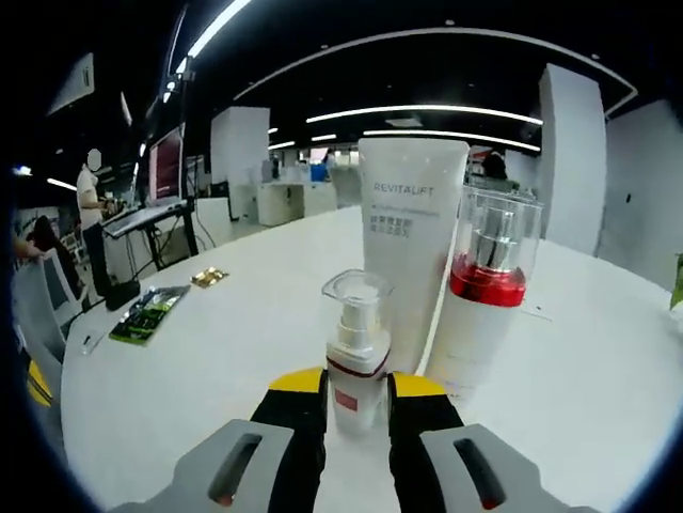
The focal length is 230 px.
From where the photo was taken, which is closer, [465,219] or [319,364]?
[465,219]

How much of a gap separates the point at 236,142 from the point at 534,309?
4.71 metres

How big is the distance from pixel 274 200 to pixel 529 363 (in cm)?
365.1

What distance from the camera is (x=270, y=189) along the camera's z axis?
3.19m

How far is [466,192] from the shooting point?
0.09 meters

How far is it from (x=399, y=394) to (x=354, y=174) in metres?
1.80

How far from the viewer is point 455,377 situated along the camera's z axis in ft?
0.35

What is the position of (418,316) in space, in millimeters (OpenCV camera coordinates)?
(35, 27, 122)

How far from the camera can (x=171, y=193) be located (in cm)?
48.5

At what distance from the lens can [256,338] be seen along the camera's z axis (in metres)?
0.23

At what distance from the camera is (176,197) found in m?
0.48

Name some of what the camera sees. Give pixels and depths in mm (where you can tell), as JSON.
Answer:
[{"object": "small pump bottle", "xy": [358, 358], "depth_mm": 88}, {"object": "red band", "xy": [486, 294]}, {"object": "tall white tube", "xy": [411, 241], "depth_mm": 110}, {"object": "person", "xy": [91, 198]}]

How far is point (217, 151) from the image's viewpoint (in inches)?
137.69

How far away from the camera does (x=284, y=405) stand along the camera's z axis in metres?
0.07

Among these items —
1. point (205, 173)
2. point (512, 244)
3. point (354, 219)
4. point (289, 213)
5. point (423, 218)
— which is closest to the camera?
point (512, 244)

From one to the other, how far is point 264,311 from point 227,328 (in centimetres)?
5.6

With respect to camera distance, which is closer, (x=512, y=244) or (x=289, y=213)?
(x=512, y=244)

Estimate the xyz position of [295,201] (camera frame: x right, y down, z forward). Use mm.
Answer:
(-1012, -1103, 3526)
